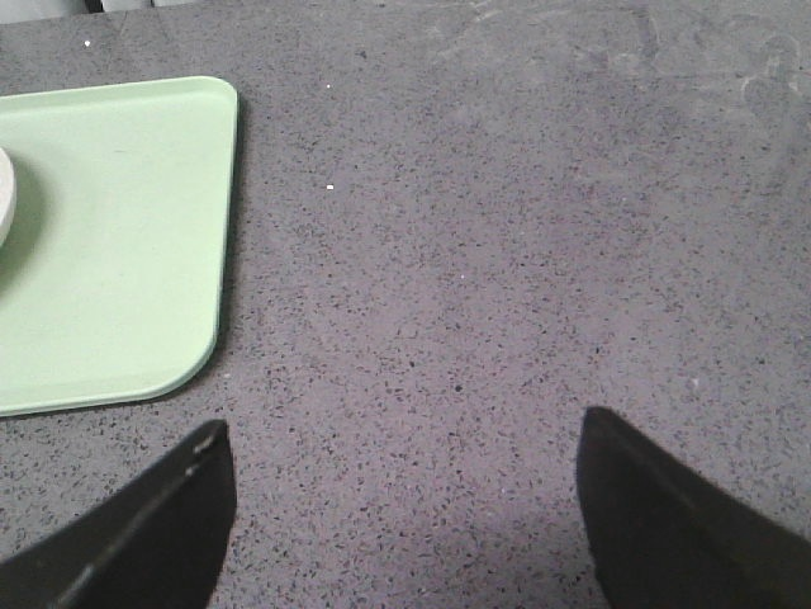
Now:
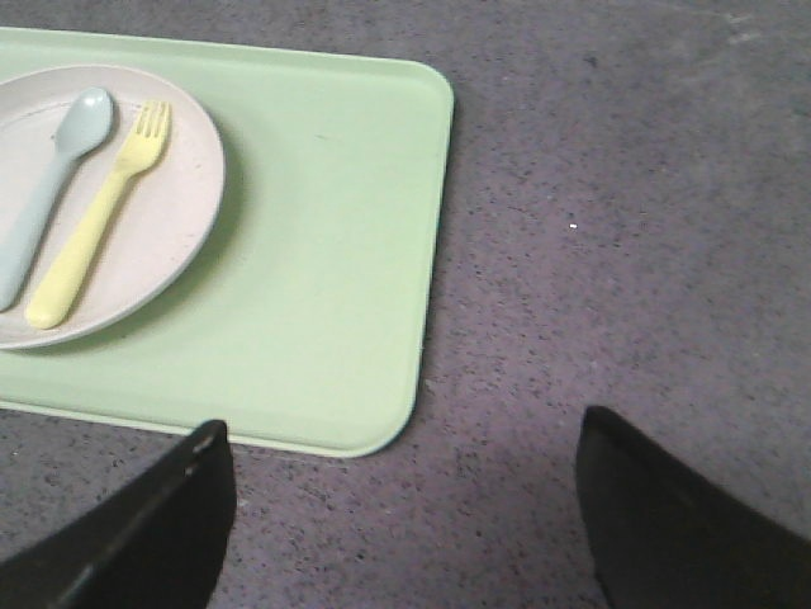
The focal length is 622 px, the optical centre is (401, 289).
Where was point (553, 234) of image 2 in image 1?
[341, 183]
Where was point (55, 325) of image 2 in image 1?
out of view
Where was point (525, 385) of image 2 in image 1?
[326, 302]
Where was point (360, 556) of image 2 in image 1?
hidden
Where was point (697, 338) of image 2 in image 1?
[473, 233]
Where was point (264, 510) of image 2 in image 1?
[75, 467]
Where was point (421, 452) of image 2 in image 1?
[232, 378]
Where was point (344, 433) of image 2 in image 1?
[153, 379]
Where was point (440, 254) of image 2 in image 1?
[239, 219]
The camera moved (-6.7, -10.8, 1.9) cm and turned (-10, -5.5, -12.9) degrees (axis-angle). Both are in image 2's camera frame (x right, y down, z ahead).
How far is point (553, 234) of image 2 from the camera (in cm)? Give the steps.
Same point in image 1: (341, 183)
Lens distortion: small
With the camera's turn undone = (341, 183) rotated by (10, 5.5, 12.9) degrees = (438, 63)
Parallax in y = 63 - 234 = -171 px
Pixels from centre = 63 - 289 = -226 px
Depth = (focal length · move down - pixels from centre · move ahead) / parallax = (622 · (-10.8) - (-226) · 1.9) / (-171) = (-6717.6 - (-429.4)) / (-171) = -6288.2 / (-171) = 36.8 cm
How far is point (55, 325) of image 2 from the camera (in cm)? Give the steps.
Same point in image 1: out of view, so can't triangulate
Depth by eye ≈ 33.4 cm
